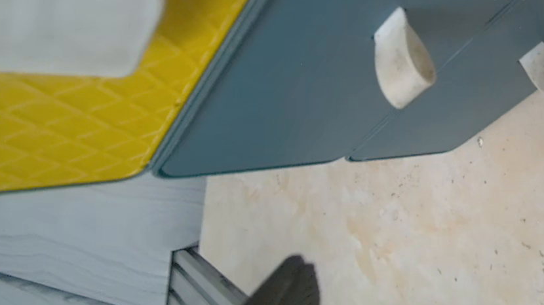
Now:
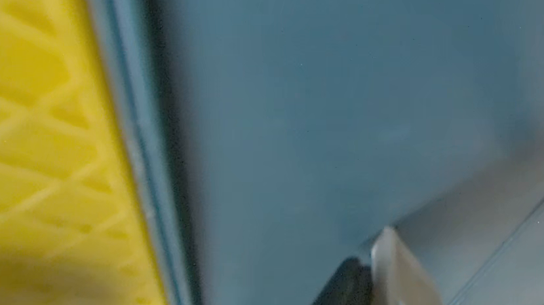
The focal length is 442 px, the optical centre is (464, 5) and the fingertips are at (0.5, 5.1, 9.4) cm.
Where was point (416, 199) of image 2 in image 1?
[422, 0]
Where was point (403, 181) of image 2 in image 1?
out of view
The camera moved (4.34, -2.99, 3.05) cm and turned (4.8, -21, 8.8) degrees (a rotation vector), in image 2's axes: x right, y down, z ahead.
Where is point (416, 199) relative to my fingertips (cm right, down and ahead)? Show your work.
In image 1: (422, 0)
Lens distortion: small
Corrected for the turn = (422, 0) rotated by (-4.8, 21, -8.8) degrees = (589, 32)
Shift in x = 589 - 416 = 173 px
Pixels from centre = 589 - 464 = 125 px
Depth = (focal length * move right - pixels from centre * move ahead) / shift = (442 * 4.34 - 125 * 3.05) / 173 = (1918.28 - 381.25) / 173 = 1537.03 / 173 = 8.9 cm
Right of the camera ~ -1.0 cm
Down from the camera ~ 3.6 cm
Offset = (right, down, depth) - fingertips = (-1.0, 3.6, 8.9) - (0.5, 5.1, 9.4) = (-1.5, -1.5, -0.5) cm
Between the fingers? maybe
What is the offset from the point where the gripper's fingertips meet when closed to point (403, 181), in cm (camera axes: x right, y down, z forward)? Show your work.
In image 1: out of view, so can't triangulate
Estimated depth ~ 8.1 cm
Right of the camera ~ -1.1 cm
Down from the camera ~ 3.0 cm
Offset = (right, down, depth) - fingertips = (-1.1, 3.0, 8.1) - (0.5, 5.1, 9.4) = (-1.6, -2.1, -1.3) cm
Between the fingers? no
